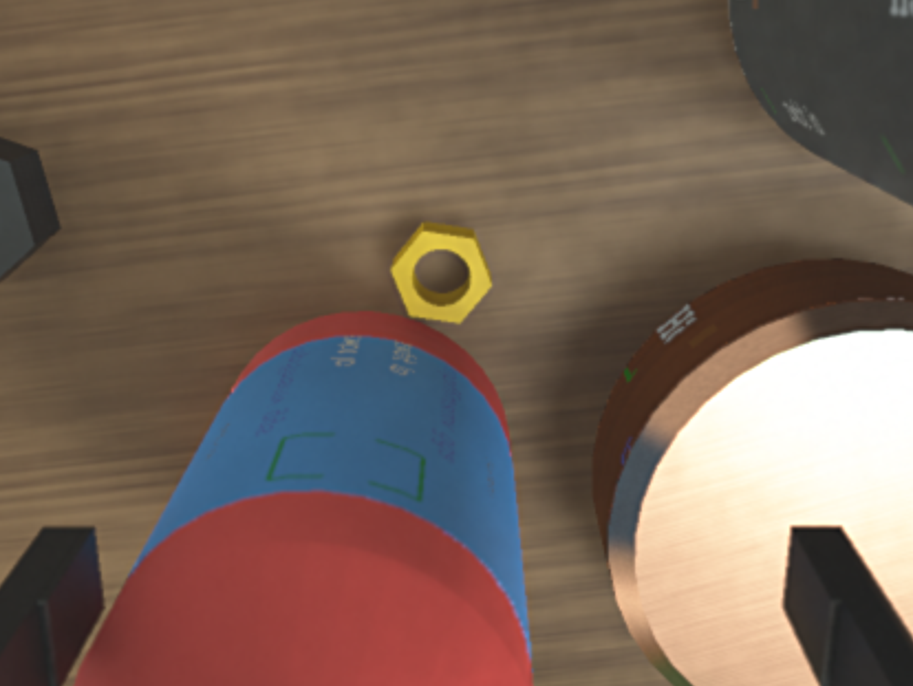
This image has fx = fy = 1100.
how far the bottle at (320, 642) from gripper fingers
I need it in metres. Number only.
0.023
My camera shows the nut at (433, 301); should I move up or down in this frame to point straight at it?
up
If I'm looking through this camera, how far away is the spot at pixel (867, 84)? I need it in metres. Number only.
0.127
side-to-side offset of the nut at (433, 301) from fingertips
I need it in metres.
0.003 left
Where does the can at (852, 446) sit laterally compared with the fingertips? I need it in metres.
0.066 right
